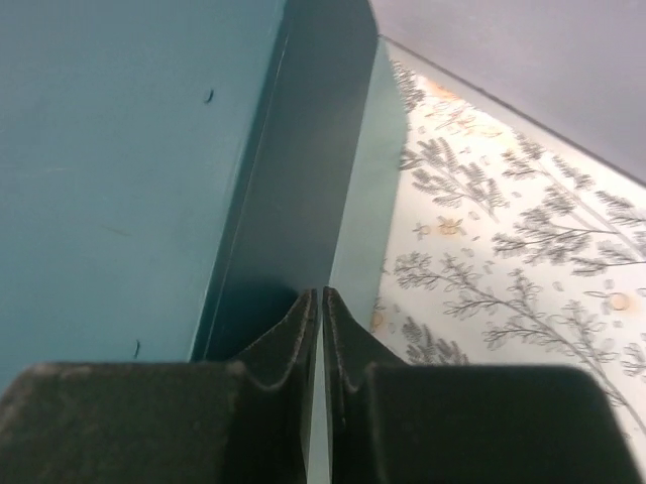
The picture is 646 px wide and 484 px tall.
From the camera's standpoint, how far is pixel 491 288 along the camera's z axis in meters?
0.231

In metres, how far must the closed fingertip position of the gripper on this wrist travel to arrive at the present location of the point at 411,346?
0.113

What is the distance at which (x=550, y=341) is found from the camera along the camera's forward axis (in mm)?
213

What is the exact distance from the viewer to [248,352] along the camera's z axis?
0.087 meters

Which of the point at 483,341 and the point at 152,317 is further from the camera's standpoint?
the point at 483,341

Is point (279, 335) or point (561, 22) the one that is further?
point (561, 22)

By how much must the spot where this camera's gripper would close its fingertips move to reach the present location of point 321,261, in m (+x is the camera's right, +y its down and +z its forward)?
(0.001, -0.013, 0.020)

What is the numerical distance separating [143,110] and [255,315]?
7.6 centimetres

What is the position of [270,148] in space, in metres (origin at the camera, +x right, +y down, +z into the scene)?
(-0.017, -0.031, 0.125)

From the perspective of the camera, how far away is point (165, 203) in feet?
0.386

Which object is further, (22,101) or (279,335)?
(22,101)

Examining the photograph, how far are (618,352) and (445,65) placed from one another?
205 millimetres

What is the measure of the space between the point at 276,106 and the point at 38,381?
0.108 m

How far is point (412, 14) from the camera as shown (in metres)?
0.265

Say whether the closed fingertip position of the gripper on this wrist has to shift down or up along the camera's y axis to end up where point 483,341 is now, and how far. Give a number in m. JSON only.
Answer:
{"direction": "down", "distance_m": 0.035}

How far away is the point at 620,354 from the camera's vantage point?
0.201 meters

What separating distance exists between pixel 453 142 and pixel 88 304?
229 millimetres

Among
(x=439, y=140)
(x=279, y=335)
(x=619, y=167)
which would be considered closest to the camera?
(x=279, y=335)

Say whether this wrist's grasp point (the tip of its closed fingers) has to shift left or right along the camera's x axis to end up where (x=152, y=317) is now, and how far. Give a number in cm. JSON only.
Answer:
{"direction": "left", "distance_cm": 4.6}

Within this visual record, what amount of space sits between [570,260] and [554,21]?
0.137m

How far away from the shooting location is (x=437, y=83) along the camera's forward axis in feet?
0.908

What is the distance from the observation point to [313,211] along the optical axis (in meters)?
0.159

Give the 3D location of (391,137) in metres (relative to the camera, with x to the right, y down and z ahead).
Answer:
(0.041, -0.066, 0.241)

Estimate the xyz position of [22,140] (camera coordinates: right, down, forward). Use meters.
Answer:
(-0.108, -0.038, 0.140)

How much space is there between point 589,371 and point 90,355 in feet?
0.745

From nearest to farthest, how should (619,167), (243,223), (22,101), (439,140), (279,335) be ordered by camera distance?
(279,335) → (243,223) → (22,101) → (619,167) → (439,140)

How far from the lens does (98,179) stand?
0.127 m
